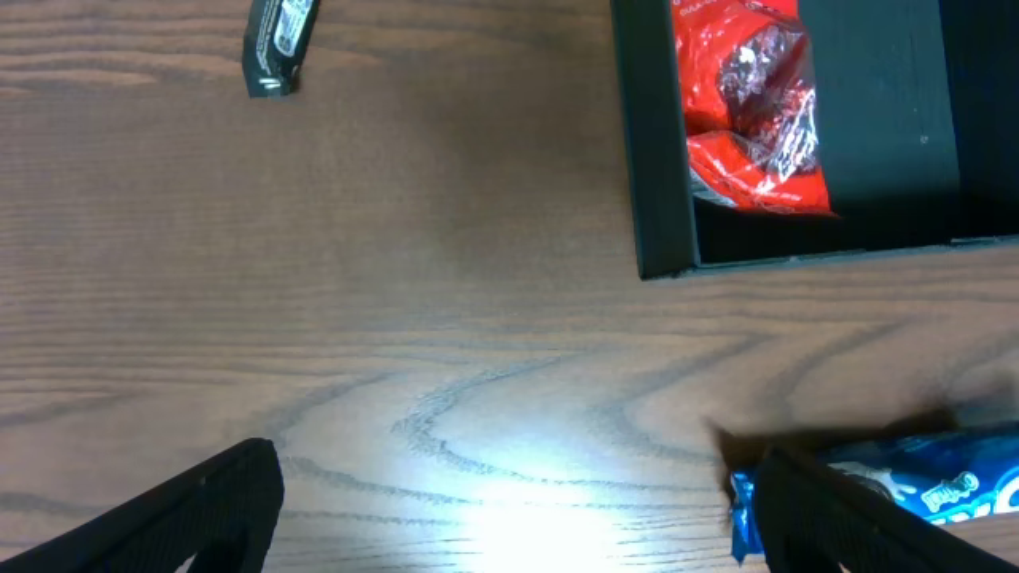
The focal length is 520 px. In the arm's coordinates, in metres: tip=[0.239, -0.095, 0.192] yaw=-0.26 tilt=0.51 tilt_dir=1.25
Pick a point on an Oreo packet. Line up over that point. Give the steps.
Oreo packet: at (943, 475)
Going straight down, the gripper lands at: (499, 366)
Error right in the image ~ 0.227 m
Error up in the image ~ -0.050 m
Image right, in the arm's axes = (cos(yaw), sin(yaw)) = (cos(-0.26), sin(-0.26)) = (0.966, -0.257)
Image up, in the arm's axes = (-sin(yaw), cos(yaw)) = (0.257, 0.966)
Move = error right * image right + error up * image up = 0.227 * (0.966, -0.257) + (-0.050) * (0.257, 0.966) = (0.206, -0.107) m
Target = tip + move = (0.239, -0.095) + (0.206, -0.107) = (0.445, -0.202) m
Distance to move = sqrt(0.206**2 + (-0.107)**2) = 0.232 m
Already lined up (within 0.02 m)? 0.232 >= 0.02, so no
